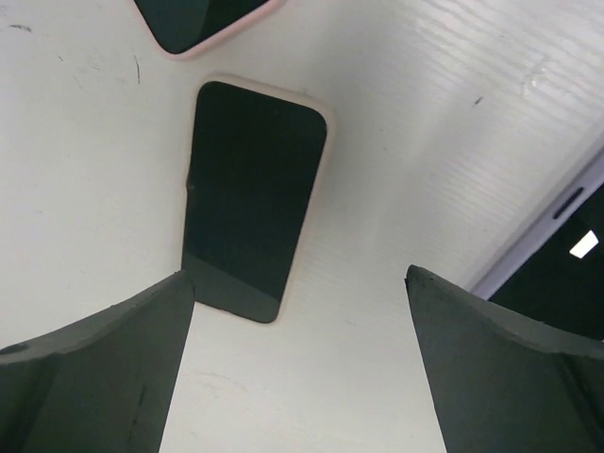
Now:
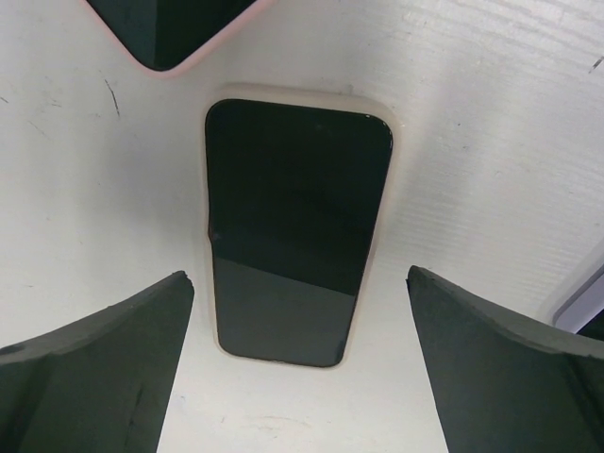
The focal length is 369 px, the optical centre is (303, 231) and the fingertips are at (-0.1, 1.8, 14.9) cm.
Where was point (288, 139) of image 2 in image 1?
[254, 118]
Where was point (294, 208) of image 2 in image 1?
[252, 174]
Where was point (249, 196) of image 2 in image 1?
[221, 158]
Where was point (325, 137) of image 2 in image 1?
[280, 121]
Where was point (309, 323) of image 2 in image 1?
[253, 276]
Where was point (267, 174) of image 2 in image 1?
[236, 143]
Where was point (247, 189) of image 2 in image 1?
[220, 152]
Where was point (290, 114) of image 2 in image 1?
[257, 99]
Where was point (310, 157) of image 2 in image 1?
[268, 135]
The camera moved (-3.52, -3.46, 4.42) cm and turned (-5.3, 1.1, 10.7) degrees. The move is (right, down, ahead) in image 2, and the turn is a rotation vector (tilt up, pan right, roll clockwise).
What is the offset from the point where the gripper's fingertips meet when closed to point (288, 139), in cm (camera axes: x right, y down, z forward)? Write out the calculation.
In image 1: (254, 118)
Lens distortion: small
Without the rotation = (254, 118) rotated by (5.3, -1.1, -10.7) degrees = (221, 92)
Disparity in x = 221 − 288 = -67 px
Pixels from centre = 221 − 303 = -82 px
Depth = (focal length × move right − pixels from centre × move ahead) ÷ disparity = (369 × (-3.52) − (-82) × 4.42) ÷ (-67) = (-1298.88 − (-362.44)) ÷ (-67) = -936.44 ÷ (-67) = 14.0 cm
Right of the camera = (x − centre x) × depth ÷ focal length = (288 − 303) × 14.0 ÷ 369 = -0.6 cm
Down from the camera = (y − centre y) × depth ÷ focal length = (139 − 231) × 14.0 ÷ 369 = -3.5 cm
From the fingertips = (right, down, depth) − fingertips = (-0.6, -3.5, 14.0) − (-0.1, 1.8, 14.9) = (-0.5, -5.3, -0.9) cm
Between the fingers? no
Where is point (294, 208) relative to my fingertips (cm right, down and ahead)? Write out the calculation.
In image 1: (252, 174)
Lens distortion: small
Without the rotation = (252, 174) rotated by (5.3, -1.1, -10.7) degrees = (231, 150)
Disparity in x = 231 − 294 = -63 px
Pixels from centre = 231 − 303 = -72 px
Depth = (focal length × move right − pixels from centre × move ahead) ÷ disparity = (369 × (-3.52) − (-72) × 4.42) ÷ (-63) = (-1298.88 − (-318.24)) ÷ (-63) = -980.64 ÷ (-63) = 15.6 cm
Right of the camera = (x − centre x) × depth ÷ focal length = (294 − 303) × 15.6 ÷ 369 = -0.4 cm
Down from the camera = (y − centre y) × depth ÷ focal length = (208 − 231) × 15.6 ÷ 369 = -1.0 cm
From the fingertips = (right, down, depth) − fingertips = (-0.4, -1.0, 15.6) − (-0.1, 1.8, 14.9) = (-0.3, -2.8, 0.7) cm
Between the fingers? no
